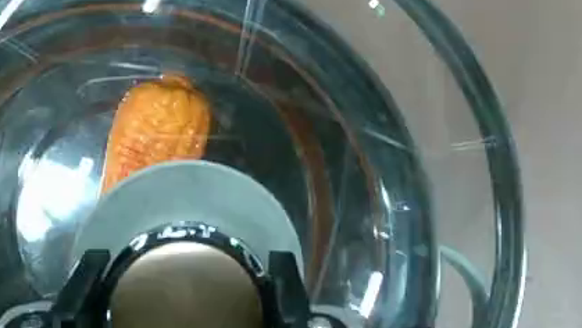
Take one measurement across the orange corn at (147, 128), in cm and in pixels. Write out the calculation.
True size ≈ 4.8 cm
Opposite edges: (107, 143), (210, 106)
Apparent size = √((210 − 107)² + (143 − 106)²) = 109 px
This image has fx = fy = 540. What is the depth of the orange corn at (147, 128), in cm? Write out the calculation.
Depth = focal length × true size / apparent size = 540 × 4.8 / 109 = 23.8 cm
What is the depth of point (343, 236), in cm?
21.6
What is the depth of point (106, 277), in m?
0.129
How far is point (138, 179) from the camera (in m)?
0.151
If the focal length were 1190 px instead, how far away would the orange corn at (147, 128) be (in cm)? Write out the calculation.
Depth = focal length × true size / apparent size = 1190 × 4.8 / 109 = 52.4 cm
